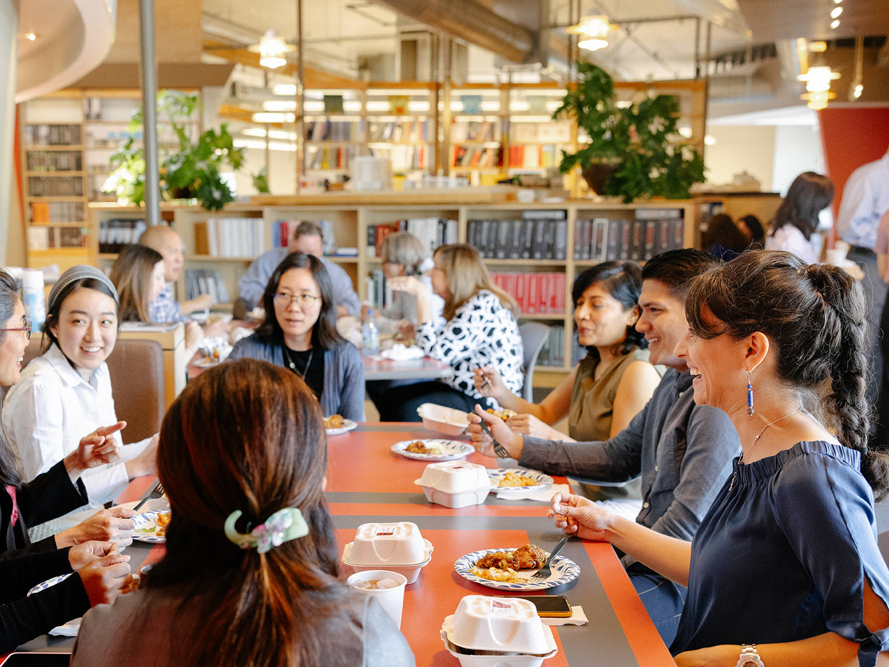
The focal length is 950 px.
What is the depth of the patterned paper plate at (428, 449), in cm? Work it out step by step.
Opposite edges: (391, 450), (474, 450)
Real size ≈ 24.2 cm
Size in the image = 474 - 391 = 83 px
Depth = focal length * real size / size in the image = 950 * 24.2 / 83 = 277.0 cm
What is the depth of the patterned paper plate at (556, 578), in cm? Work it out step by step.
Opposite edges: (453, 566), (579, 575)
Real size ≈ 22.7 cm
Size in the image = sqrt((579 - 453)^2 + (575 - 566)^2) = 126 px
Depth = focal length * real size / size in the image = 950 * 22.7 / 126 = 171.2 cm
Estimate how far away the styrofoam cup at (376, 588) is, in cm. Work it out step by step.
Opposite edges: (348, 577), (400, 623)
Real size ≈ 10.5 cm
Size in the image = sqrt((400 - 348)^2 + (623 - 577)^2) = 69 px
Depth = focal length * real size / size in the image = 950 * 10.5 / 69 = 144.6 cm
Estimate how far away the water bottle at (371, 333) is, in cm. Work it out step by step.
Opposite edges: (370, 306), (370, 355)
Real size ≈ 25.9 cm
Size in the image = 355 - 306 = 49 px
Depth = focal length * real size / size in the image = 950 * 25.9 / 49 = 502.1 cm
